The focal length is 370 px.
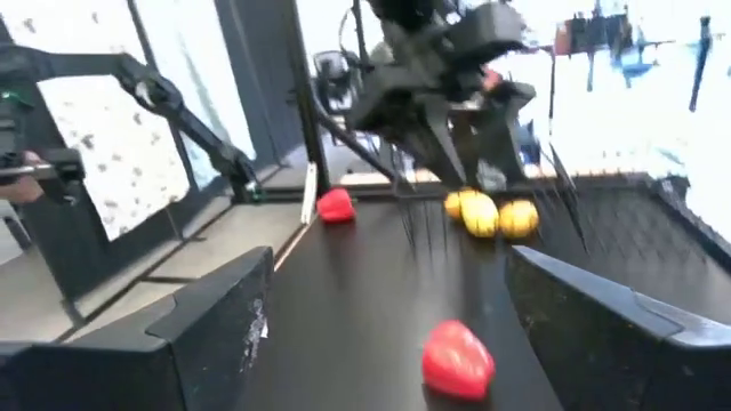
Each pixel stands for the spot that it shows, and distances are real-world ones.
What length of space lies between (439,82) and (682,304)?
450 mm

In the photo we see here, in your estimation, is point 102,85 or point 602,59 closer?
point 102,85

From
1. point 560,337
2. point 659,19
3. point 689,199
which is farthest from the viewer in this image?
point 659,19

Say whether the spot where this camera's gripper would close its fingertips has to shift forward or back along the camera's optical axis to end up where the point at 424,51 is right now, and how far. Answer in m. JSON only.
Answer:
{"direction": "forward", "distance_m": 0.223}

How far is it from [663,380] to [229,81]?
157.27 inches

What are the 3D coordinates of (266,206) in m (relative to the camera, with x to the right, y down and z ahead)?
(-0.280, 0.000, 1.045)

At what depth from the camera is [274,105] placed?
167.06 inches

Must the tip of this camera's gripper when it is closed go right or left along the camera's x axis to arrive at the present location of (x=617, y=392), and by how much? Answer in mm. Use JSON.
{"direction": "right", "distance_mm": 37}

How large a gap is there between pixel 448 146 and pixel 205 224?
3.455 metres

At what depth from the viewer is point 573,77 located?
3503 mm

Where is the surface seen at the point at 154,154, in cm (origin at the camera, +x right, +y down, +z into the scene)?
(-162.9, -39.3, 285.4)

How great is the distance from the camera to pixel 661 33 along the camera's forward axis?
3.225 metres

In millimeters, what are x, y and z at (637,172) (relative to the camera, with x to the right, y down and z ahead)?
(585, -71, 804)

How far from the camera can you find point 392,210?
0.875 metres

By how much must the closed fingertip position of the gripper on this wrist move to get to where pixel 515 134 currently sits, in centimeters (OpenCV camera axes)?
(12.7, -8.5, 23.8)

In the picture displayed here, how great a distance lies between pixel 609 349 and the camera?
0.072 metres

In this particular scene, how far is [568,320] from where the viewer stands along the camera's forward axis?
0.083 m

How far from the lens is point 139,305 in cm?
231.5

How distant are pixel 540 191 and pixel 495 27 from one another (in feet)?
2.073

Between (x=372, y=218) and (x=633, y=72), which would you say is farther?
(x=633, y=72)

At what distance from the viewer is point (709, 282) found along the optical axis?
510 millimetres

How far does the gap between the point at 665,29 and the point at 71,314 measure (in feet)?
16.241

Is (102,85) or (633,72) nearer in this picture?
(102,85)

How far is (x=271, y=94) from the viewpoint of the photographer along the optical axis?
415.0 cm

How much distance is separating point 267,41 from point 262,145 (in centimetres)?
112.4

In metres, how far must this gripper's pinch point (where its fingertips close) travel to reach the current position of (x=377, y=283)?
0.527

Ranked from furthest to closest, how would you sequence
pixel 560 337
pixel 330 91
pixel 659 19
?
pixel 659 19
pixel 330 91
pixel 560 337
